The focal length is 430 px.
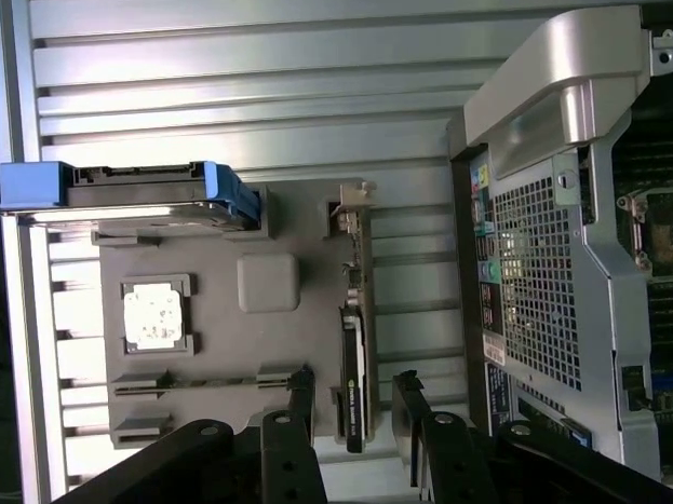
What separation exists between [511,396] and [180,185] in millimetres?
288

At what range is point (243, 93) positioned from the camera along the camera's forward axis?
0.35 metres

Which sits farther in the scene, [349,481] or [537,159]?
[349,481]

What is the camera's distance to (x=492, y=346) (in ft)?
1.04

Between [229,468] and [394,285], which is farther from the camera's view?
[394,285]

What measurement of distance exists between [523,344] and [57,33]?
43.0 centimetres

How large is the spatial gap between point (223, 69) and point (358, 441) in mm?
303

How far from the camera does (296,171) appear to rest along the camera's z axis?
35.0 cm

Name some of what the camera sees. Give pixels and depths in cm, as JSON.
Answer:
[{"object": "card", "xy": [354, 330], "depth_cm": 26.6}]

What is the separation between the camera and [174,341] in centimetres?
32.3

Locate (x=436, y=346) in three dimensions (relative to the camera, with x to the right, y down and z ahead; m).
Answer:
(0.082, 0.078, 0.349)

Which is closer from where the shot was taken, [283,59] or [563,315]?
[563,315]

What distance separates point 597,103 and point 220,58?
0.922ft

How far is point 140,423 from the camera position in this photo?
32.2 centimetres

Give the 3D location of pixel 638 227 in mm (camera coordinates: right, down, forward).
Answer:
(238, -20, 334)

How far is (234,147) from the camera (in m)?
0.35

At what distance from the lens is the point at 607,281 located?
18.4 cm

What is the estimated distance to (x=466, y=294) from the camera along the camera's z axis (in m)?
0.33
